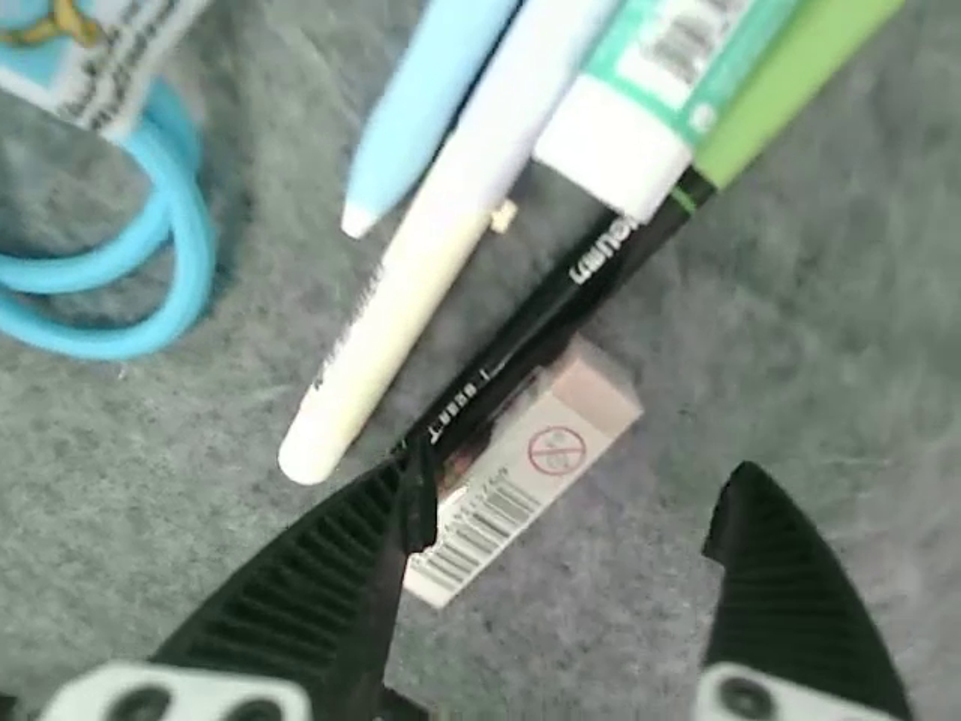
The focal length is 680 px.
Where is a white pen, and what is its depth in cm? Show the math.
Position in the image: (430, 256)
Endpoints: (405, 212), (472, 250)
Span in the image = √((472 - 405)² + (250 - 212)²) = 77 px
Real span ≈ 1.2 cm
Distance = focal length × real span / span in the image = 680 × 1.2 / 77 = 10.6 cm
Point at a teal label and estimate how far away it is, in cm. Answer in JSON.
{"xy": [676, 89], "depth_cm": 8.7}
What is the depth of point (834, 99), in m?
0.106
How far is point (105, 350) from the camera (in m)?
0.123
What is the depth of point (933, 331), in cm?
12.2
